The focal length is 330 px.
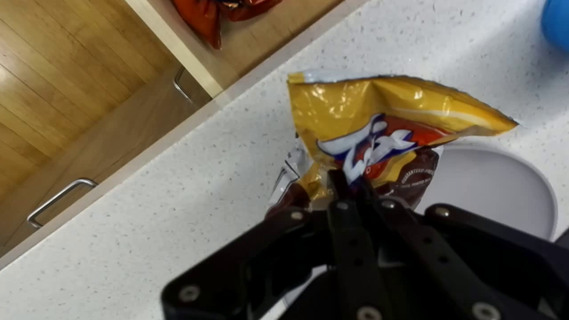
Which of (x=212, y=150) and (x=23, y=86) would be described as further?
(x=23, y=86)

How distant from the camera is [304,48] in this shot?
20.7 centimetres

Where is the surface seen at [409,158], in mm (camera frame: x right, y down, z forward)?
(62, -1, 162)

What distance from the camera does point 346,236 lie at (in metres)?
0.101

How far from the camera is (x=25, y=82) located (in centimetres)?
100.7

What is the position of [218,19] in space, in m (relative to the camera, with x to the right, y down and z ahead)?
(-0.061, -0.131, 0.305)

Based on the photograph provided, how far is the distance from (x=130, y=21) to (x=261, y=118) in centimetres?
91.2

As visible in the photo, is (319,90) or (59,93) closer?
(319,90)

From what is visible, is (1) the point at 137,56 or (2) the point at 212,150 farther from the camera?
(1) the point at 137,56

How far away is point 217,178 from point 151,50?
887mm

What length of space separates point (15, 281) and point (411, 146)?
34.4 centimetres

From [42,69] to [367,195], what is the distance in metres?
1.181

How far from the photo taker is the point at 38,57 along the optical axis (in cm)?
97.5

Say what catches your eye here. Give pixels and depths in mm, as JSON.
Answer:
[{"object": "gray plate", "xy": [495, 187], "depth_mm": 279}, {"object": "yellow snack bag", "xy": [370, 128], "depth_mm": 142}, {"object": "white counter", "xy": [186, 209], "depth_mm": 270}]

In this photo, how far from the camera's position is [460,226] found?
11.2 centimetres

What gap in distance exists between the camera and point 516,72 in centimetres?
22.8

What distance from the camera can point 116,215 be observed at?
26.7 cm

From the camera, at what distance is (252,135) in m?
0.238
